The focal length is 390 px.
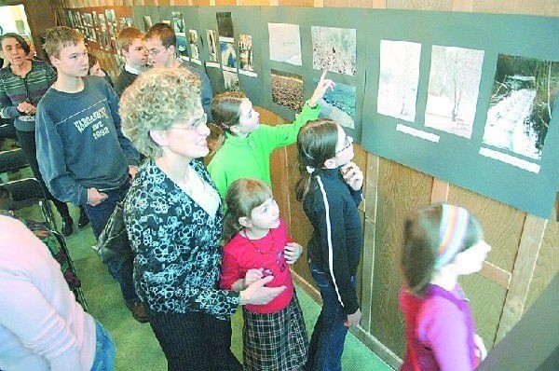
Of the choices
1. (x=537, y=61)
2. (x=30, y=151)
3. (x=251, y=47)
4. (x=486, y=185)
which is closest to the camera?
(x=537, y=61)

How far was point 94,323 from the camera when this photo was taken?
1393 millimetres

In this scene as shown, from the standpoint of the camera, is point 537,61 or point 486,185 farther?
point 486,185

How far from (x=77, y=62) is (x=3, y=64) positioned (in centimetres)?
361

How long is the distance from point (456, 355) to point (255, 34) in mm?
1934

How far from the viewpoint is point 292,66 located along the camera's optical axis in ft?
6.89

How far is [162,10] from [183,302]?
2.82 metres

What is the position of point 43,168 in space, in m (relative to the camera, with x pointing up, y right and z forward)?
(0.10, -1.36, 2.25)

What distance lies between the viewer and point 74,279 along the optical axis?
224 centimetres

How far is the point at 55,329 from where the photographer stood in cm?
105

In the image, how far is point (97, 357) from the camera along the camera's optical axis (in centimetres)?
134

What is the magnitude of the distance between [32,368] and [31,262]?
358 mm

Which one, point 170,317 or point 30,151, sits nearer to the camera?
point 170,317

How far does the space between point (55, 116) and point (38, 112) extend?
0.09 m

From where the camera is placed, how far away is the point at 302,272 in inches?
111

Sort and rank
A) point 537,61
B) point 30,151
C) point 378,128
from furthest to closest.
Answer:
point 30,151, point 378,128, point 537,61

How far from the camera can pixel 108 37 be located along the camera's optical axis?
16.0ft

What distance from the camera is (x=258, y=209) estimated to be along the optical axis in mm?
1627

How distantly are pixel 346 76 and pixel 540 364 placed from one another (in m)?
1.51

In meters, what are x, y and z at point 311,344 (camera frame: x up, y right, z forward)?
(-0.84, 0.17, 2.08)

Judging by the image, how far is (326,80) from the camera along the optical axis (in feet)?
6.14

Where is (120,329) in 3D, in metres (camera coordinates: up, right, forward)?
(-0.99, -1.09, 2.69)

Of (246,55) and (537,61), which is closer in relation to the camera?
(537,61)
